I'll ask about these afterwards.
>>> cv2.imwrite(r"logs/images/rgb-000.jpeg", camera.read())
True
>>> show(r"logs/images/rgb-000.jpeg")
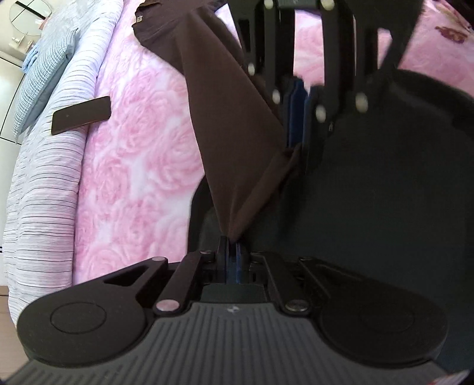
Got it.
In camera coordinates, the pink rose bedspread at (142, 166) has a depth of 35 centimeters.
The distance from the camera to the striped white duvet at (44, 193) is 36 centimeters.
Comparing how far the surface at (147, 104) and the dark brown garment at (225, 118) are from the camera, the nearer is the dark brown garment at (225, 118).
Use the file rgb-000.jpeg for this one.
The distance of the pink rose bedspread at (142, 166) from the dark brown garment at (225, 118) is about 17 centimeters.
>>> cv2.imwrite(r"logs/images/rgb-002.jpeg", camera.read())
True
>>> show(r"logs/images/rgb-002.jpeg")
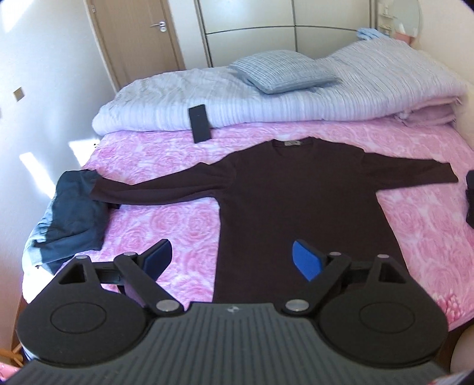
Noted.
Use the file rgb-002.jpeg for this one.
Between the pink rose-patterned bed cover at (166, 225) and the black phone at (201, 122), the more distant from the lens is the black phone.
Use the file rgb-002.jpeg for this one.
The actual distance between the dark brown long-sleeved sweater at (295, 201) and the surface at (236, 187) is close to 19 centimeters.
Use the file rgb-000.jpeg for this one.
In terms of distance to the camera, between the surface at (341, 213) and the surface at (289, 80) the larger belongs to the surface at (341, 213).
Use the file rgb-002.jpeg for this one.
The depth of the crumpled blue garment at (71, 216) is 65 centimeters.
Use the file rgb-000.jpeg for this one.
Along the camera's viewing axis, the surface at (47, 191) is 36 centimeters out.
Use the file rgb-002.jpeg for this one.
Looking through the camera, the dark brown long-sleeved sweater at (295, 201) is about 62 centimeters away.
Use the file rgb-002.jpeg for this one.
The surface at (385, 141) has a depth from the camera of 76 centimeters.
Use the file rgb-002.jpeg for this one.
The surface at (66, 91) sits 130 centimeters from the camera.
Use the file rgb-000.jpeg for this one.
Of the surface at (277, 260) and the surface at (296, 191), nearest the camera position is the surface at (277, 260).
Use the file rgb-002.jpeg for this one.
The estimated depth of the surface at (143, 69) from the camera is 200 centimeters.
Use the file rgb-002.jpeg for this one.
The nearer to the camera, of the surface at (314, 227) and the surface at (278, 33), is the surface at (314, 227).
